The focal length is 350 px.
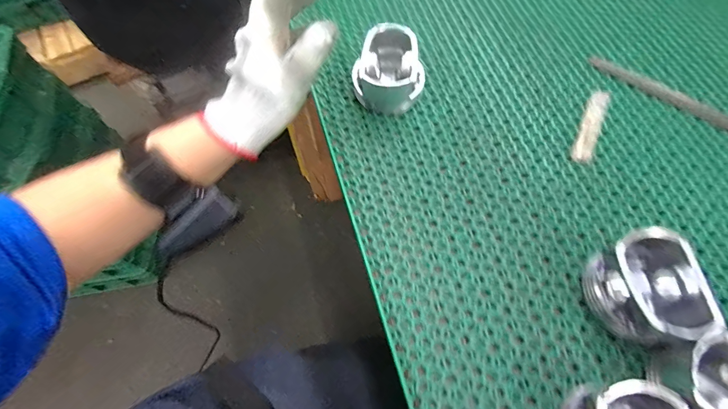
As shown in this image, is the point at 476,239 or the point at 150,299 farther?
the point at 150,299

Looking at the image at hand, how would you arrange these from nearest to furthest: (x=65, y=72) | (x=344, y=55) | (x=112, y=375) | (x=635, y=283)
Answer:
(x=635, y=283), (x=344, y=55), (x=112, y=375), (x=65, y=72)

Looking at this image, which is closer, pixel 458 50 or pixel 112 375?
pixel 458 50

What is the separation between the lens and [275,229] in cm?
105.0

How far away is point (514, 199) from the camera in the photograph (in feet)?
1.083

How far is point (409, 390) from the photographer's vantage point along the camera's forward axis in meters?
0.267

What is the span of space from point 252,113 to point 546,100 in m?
0.311

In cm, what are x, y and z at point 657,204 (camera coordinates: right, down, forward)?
(27.7, 0.0, 32.8)

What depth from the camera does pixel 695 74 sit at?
396mm

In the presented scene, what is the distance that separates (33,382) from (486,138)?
1103mm

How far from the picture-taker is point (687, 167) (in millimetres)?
344

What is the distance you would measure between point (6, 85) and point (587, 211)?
81.3cm

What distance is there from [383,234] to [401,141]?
4.11 inches

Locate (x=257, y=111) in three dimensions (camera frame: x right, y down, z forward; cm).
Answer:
(-8.3, -7.3, 27.2)

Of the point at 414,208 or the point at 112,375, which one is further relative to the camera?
the point at 112,375

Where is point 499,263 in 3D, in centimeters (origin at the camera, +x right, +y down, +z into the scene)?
(11.9, 5.2, 30.5)

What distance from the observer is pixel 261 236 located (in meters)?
1.046

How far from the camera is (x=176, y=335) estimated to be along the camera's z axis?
94.4cm

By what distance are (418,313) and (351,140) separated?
181 mm

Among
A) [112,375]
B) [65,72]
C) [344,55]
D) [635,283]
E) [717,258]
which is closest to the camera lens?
[635,283]

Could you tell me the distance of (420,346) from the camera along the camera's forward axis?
0.912 ft

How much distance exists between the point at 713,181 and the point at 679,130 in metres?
0.062

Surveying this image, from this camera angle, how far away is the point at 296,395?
1.311ft
